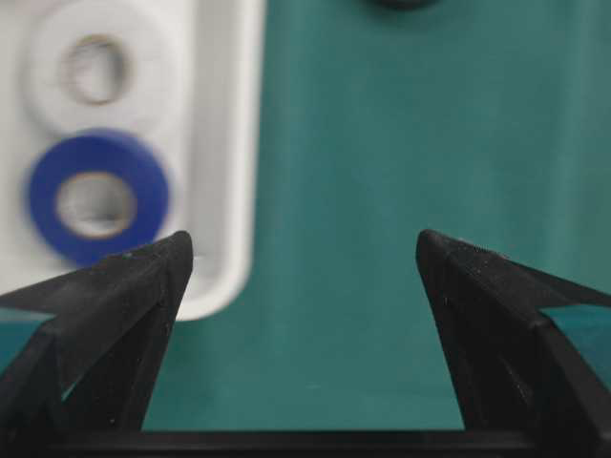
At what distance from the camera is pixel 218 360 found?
354mm

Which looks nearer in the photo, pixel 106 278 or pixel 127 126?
pixel 106 278

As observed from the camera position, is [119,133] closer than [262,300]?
Yes

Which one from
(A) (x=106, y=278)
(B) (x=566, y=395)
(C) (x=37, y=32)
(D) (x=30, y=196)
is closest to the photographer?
(B) (x=566, y=395)

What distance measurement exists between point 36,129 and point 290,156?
147mm

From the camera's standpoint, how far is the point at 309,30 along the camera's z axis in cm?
34.0

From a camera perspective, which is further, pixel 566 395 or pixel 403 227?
pixel 403 227

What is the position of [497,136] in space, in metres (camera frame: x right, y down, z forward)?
(0.113, -0.049, 0.340)

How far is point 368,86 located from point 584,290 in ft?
0.803

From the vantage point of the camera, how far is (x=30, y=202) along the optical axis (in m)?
0.320

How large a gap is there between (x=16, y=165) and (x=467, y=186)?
0.258m

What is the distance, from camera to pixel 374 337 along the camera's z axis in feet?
1.148

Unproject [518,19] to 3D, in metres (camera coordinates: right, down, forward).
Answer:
(0.123, -0.114, 0.335)

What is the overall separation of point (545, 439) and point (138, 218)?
0.855 ft

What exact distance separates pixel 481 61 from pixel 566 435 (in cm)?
28.4

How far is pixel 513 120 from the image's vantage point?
0.339 metres

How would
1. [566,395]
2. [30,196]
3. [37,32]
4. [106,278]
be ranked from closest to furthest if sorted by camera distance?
[566,395] < [106,278] < [30,196] < [37,32]

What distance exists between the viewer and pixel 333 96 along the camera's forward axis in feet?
1.123

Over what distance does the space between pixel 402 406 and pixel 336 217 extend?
117 mm

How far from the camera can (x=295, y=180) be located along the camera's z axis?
1.136ft

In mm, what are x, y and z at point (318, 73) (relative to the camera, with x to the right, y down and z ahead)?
(13, -85, 342)

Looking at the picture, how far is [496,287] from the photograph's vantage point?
0.115 meters

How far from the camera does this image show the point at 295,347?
0.352m
